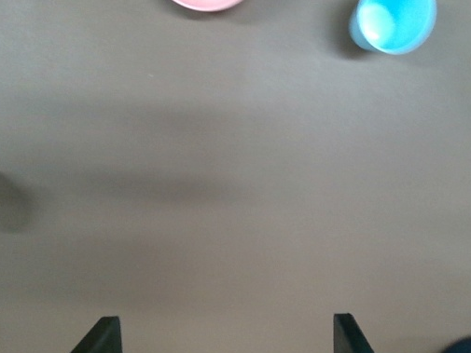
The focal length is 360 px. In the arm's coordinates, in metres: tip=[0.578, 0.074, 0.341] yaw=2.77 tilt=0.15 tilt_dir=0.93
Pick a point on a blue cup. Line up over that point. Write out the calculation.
Blue cup: pixel (393, 20)
Going straight down, the gripper lands at: (252, 167)
Gap right in the image: about 0.169 m
Gap up in the image: about 0.181 m
Image right, in the arm's axes = (cos(yaw), sin(yaw)) = (cos(2.77), sin(2.77)) = (-0.932, 0.363)
Image up, in the arm's axes = (-sin(yaw), cos(yaw)) = (-0.363, -0.932)
Move = gap right * image right + gap up * image up = 0.169 * (-0.932, 0.363) + 0.181 * (-0.363, -0.932) = (-0.223, -0.107) m
Target = tip + move = (0.578, 0.074) + (-0.223, -0.107) = (0.355, -0.033) m
Distance to move = sqrt((-0.223)^2 + (-0.107)^2) = 0.247 m
Lined up before the move (within 0.02 m)? 0.247 >= 0.02, so no
